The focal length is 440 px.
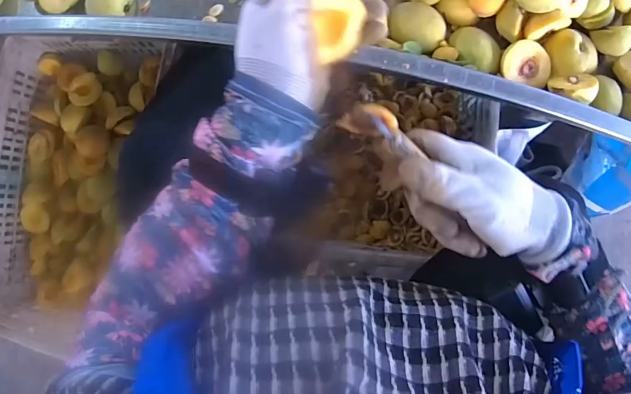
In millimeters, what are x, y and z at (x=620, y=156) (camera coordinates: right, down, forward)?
(554, -80, 651)

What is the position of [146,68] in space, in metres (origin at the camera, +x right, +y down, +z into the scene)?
(-0.292, -0.225, 0.696)

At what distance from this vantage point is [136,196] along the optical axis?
439 mm

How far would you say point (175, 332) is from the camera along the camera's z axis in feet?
0.889

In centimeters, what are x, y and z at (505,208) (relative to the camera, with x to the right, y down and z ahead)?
(12.5, 0.7, 26.8)

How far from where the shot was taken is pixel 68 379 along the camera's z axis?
226 mm

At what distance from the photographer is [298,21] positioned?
0.252 meters

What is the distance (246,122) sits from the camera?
0.270m

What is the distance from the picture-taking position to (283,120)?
0.278m

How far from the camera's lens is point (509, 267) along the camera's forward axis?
1.086ft

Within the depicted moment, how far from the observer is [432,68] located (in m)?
0.389

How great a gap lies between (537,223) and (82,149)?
713 millimetres

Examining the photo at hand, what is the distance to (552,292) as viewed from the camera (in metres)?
0.307
